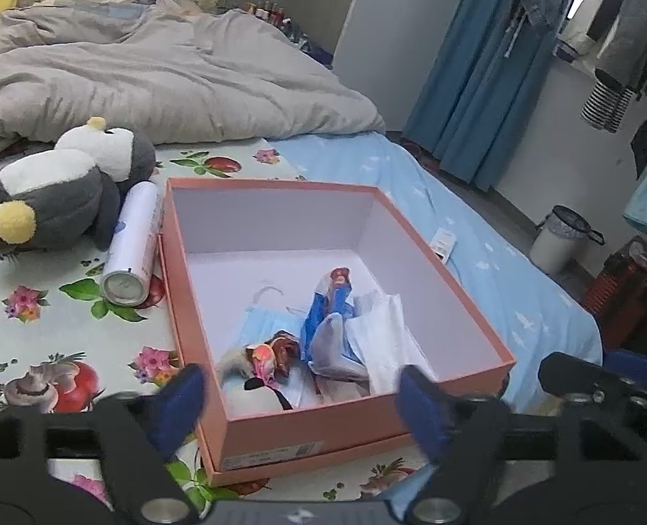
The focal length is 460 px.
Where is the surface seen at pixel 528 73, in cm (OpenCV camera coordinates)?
(107.2, -97.6, 207.6)

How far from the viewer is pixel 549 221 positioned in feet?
6.845

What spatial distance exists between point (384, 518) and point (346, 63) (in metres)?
2.276

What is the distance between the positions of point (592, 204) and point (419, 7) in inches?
52.90

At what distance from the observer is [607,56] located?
35.39 inches

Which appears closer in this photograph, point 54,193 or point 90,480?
point 90,480

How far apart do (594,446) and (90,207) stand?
0.567m

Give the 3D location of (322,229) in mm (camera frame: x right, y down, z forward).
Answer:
(-1, -48, 682)

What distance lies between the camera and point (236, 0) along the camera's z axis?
1968mm

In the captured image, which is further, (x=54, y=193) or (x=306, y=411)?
(x=54, y=193)

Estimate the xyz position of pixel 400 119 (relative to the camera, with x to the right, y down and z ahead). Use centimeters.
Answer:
(46.4, -84.9, 263.1)

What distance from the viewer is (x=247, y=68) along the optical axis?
108.7cm

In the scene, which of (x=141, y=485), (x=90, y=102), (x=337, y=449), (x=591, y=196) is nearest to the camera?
(x=141, y=485)

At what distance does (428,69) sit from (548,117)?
0.738m

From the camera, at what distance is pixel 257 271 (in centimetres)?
62.9

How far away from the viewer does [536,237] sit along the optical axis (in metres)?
2.317

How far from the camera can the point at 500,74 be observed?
2155 mm

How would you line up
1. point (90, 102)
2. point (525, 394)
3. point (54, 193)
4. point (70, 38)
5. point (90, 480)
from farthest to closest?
point (70, 38), point (90, 102), point (525, 394), point (54, 193), point (90, 480)

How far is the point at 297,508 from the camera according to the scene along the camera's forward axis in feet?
0.196

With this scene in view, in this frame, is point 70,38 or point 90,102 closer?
point 90,102

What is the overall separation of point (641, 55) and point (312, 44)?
1576mm

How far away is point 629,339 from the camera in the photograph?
4.852ft

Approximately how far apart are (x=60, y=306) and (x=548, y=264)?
2.188 metres
